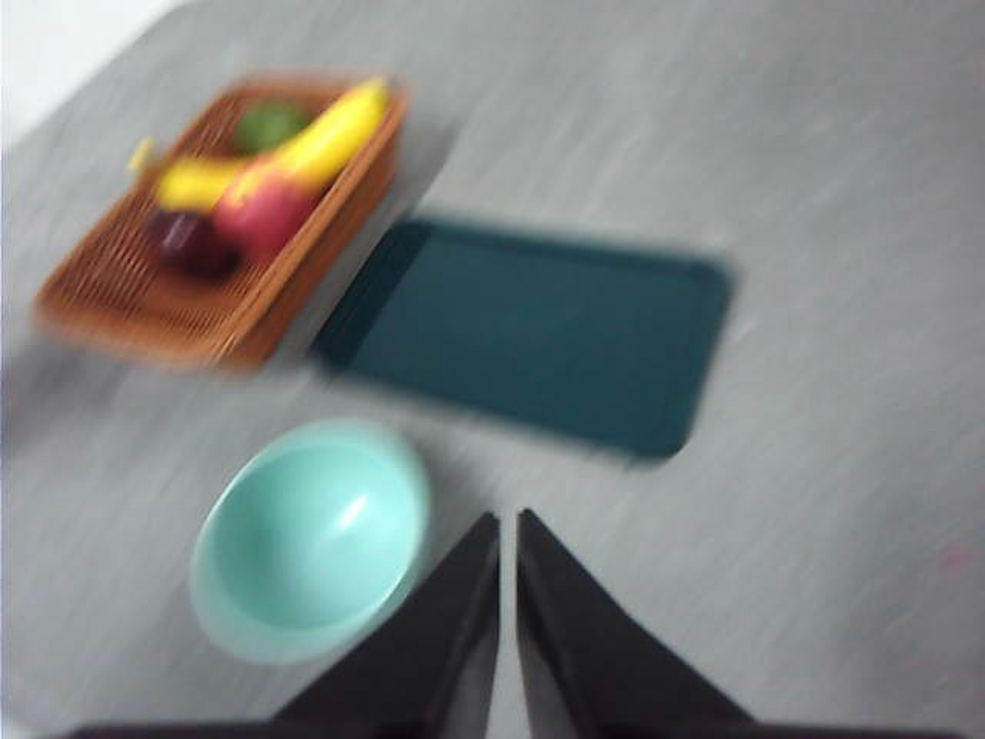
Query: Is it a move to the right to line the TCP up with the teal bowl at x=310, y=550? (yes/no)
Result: no
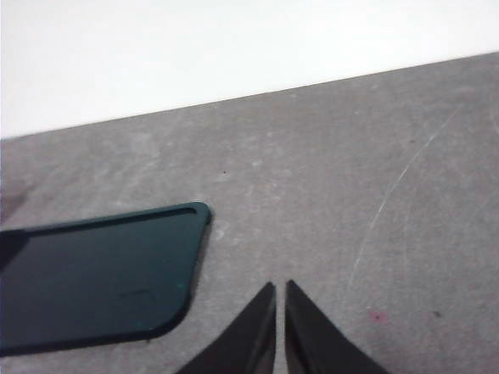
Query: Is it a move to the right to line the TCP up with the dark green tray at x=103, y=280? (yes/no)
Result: no
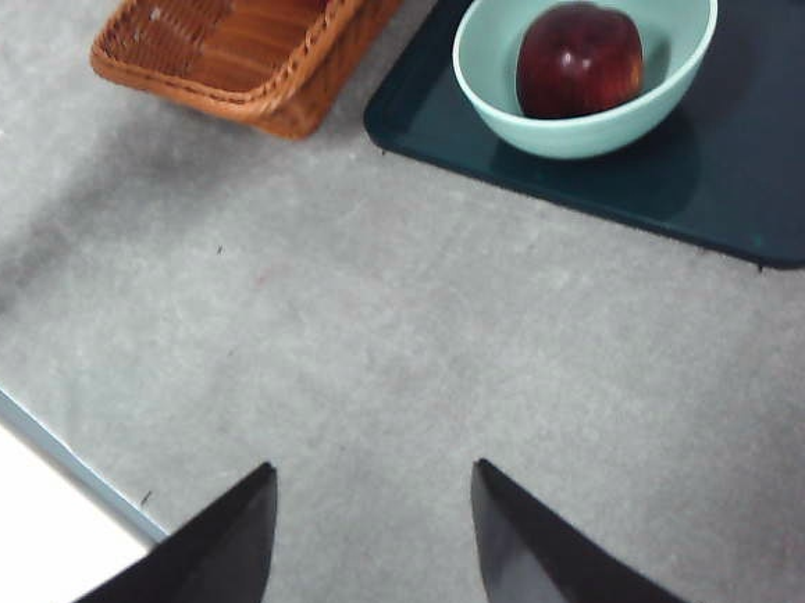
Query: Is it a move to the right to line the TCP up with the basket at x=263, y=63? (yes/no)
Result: no
